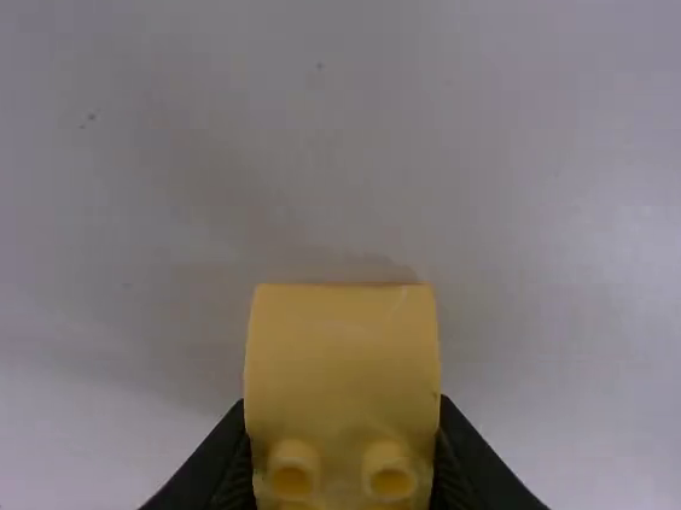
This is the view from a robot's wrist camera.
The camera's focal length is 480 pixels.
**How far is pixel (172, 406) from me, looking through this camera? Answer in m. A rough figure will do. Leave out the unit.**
0.10

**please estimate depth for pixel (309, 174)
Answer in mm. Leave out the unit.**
76

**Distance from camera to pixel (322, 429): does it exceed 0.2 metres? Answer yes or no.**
no

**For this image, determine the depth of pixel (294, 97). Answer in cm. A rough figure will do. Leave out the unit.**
7

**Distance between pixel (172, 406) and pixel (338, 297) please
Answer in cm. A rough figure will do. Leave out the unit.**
5

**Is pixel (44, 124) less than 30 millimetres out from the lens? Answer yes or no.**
no

